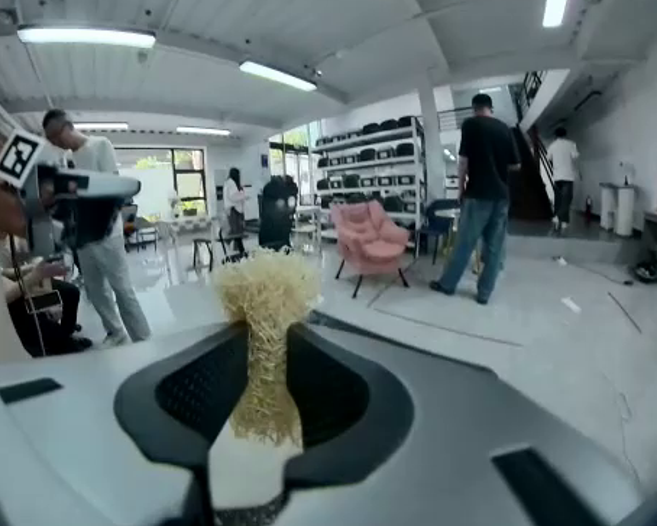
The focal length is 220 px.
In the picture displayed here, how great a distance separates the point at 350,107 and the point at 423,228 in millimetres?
2602

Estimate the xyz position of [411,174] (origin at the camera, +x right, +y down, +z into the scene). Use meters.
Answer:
(1.292, -1.260, 3.130)

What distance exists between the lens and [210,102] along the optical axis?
112.05 inches

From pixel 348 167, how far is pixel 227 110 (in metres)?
2.676

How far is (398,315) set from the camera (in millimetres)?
1873

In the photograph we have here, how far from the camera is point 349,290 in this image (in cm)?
233.6

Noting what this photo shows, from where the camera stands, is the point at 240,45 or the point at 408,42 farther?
the point at 408,42

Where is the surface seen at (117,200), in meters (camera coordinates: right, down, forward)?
(-0.251, -0.066, 0.179)

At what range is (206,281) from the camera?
8.169 ft

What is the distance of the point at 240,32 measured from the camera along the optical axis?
1.405 m

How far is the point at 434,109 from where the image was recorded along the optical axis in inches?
113.78

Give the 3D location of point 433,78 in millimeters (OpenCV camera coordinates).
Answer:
(1829, -2700, 2664)

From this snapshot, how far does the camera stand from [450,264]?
2.027m

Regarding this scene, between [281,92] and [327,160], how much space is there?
1.500m

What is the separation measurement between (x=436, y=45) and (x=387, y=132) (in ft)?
4.591

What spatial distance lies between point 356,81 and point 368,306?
346.2 cm

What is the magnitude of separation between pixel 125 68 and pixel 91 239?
10.960 feet

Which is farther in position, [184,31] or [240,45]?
[240,45]

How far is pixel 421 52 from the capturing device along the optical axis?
215.9 cm

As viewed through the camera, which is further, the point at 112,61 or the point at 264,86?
the point at 264,86

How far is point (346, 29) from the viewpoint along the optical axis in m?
1.654
